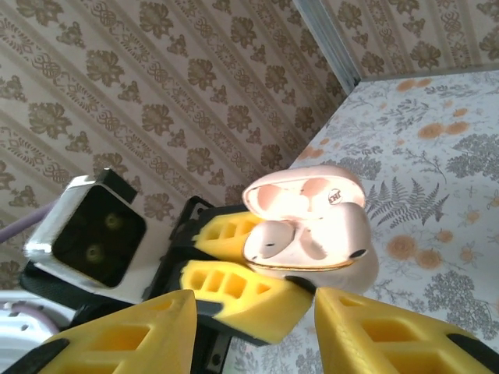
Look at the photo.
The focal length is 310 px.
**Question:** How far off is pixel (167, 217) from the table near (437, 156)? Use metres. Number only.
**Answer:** 0.56

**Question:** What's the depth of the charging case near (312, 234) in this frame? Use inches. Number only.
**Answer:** 5

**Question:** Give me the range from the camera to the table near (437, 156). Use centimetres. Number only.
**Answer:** 50

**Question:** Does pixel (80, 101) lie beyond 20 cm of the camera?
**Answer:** yes

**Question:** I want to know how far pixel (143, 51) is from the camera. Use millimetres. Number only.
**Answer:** 609

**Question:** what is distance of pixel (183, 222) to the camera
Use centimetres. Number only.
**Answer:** 19

